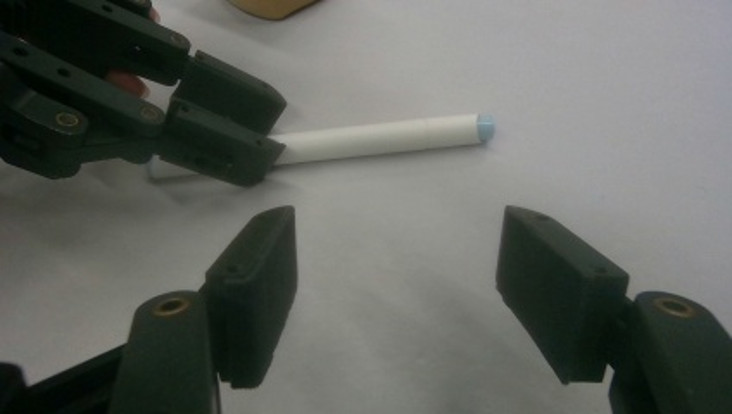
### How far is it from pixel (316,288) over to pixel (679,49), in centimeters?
Around 22.7cm, point to point.

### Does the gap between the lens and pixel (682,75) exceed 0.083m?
Yes

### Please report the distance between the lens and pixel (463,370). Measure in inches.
It's roughly 4.4in from the lens.

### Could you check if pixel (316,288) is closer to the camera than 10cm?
No

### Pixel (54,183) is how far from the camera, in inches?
I'd say 6.5in.

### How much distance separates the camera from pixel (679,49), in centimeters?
The camera is 19.9cm from pixel (679,49).

